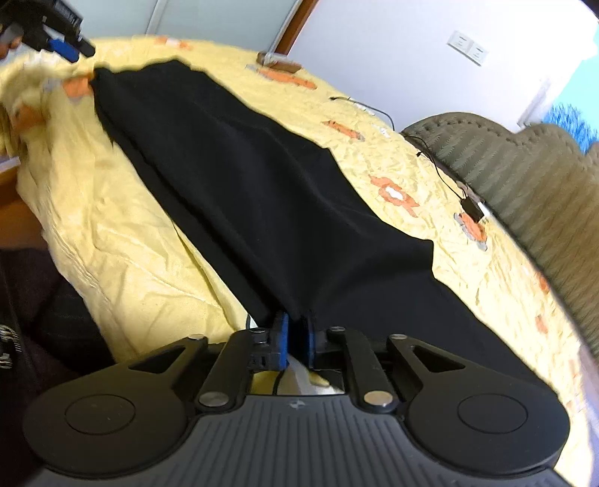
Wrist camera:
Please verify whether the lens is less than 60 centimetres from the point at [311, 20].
no
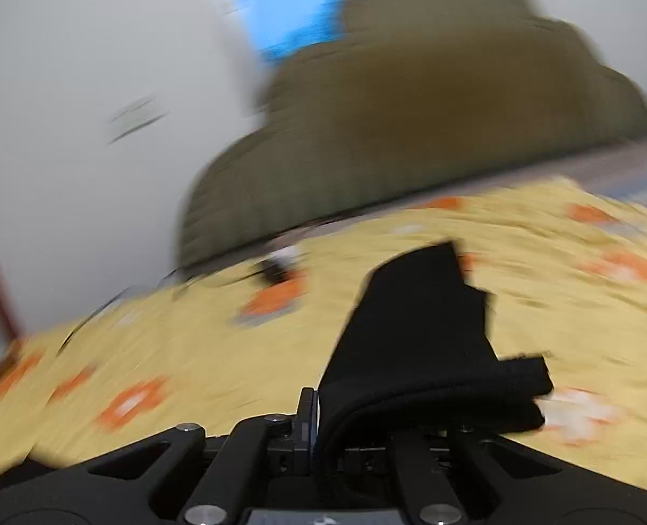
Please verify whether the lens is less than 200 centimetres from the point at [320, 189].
yes
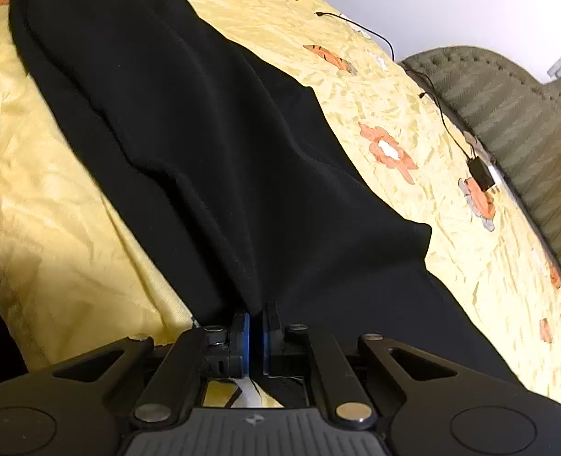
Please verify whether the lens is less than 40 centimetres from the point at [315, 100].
yes
